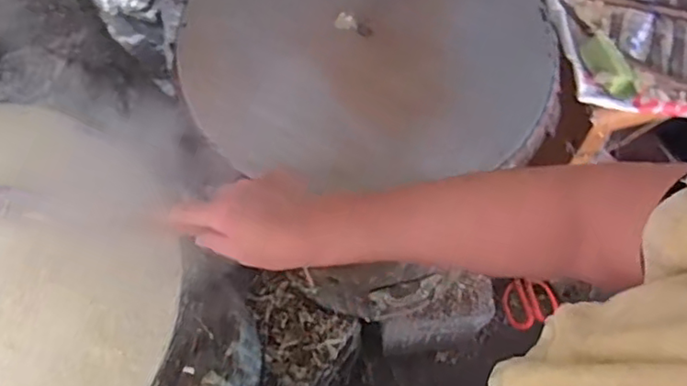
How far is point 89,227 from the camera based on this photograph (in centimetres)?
54.7

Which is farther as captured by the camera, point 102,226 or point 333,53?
point 333,53

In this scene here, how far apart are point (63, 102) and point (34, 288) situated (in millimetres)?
534

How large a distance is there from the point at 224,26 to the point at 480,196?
0.358m

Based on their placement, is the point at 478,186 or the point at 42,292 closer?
the point at 478,186

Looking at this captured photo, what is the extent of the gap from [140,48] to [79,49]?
0.678 meters

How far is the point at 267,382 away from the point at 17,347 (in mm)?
525

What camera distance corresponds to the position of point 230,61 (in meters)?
0.623

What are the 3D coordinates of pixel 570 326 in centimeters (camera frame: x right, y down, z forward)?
(12.1, 7.1, 31.6)

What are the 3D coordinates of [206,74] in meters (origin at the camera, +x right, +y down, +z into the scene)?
(-0.134, -0.116, 0.623)

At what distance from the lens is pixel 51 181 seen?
0.564 m

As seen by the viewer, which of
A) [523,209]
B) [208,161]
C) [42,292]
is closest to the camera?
[523,209]

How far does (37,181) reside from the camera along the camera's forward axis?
1.854 ft

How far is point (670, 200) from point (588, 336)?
0.076m

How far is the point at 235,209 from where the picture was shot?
1.562 ft

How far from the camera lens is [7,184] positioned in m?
0.567

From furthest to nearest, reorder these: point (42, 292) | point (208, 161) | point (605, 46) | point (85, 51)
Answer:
point (85, 51) > point (605, 46) > point (208, 161) > point (42, 292)

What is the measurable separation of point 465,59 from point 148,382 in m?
0.422

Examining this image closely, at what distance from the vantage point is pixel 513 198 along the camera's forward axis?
39.6cm

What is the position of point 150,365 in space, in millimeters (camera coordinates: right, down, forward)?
(-160, 145, 514)

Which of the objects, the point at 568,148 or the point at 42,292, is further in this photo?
the point at 568,148

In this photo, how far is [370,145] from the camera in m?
0.583

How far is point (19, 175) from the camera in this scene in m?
0.569
